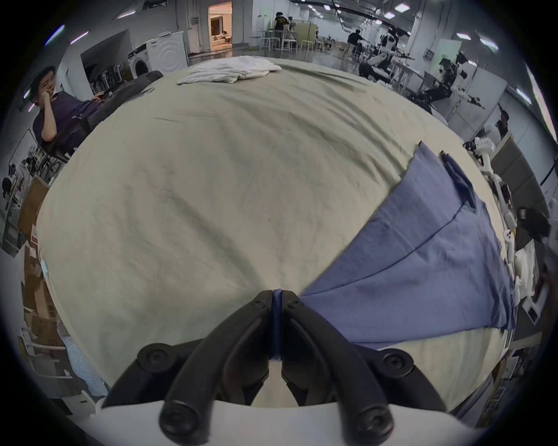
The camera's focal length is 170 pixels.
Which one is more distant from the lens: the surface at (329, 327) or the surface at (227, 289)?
The surface at (227, 289)
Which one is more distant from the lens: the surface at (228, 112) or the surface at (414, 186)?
The surface at (228, 112)
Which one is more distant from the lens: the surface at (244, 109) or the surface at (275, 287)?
The surface at (244, 109)
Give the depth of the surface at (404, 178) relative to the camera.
18.1 cm
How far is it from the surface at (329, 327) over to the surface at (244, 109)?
29.9 cm
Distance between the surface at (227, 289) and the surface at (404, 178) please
25.1 cm
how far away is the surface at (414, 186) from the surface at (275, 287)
22.6 cm
